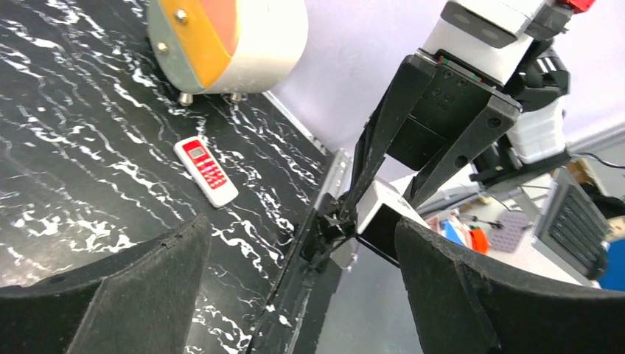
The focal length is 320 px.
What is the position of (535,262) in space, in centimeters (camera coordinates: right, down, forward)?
(178.8, 64.7, 246.2)

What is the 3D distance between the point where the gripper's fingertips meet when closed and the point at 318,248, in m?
0.54

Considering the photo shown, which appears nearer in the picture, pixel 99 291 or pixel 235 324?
pixel 99 291

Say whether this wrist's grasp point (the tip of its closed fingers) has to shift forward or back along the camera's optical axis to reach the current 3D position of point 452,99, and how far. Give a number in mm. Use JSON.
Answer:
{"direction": "forward", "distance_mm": 67}

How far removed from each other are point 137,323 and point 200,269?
0.155ft

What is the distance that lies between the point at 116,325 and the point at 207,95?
0.65 m

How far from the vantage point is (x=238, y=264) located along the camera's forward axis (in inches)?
21.35

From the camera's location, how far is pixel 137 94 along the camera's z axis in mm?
552

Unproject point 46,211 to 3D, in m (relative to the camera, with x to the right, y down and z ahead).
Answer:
(-0.325, 0.039, 0.393)

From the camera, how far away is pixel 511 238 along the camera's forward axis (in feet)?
8.90

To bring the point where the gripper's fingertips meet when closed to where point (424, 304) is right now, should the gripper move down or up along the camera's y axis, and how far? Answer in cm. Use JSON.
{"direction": "down", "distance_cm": 2.6}

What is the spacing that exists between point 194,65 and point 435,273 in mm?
537

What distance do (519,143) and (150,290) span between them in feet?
1.56

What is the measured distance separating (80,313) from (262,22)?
50.6cm

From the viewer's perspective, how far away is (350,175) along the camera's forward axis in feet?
2.96

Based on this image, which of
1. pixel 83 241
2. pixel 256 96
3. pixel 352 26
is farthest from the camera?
pixel 256 96

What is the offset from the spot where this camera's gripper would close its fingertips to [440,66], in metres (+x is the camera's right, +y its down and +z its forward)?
(0.088, -0.090, 0.054)

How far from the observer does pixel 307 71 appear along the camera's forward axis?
0.80 metres

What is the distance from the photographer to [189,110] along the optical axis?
615mm

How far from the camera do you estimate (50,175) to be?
1.354 feet

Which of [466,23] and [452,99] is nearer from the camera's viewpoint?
[466,23]

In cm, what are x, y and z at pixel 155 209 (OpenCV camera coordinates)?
(-23.3, 4.6, 48.7)

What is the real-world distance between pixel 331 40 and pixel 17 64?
0.57 metres

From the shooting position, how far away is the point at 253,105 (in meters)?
0.75

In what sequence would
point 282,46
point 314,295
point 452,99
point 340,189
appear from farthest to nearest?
point 340,189 → point 314,295 → point 282,46 → point 452,99

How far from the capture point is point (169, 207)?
0.50 m

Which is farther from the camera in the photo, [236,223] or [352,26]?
[352,26]
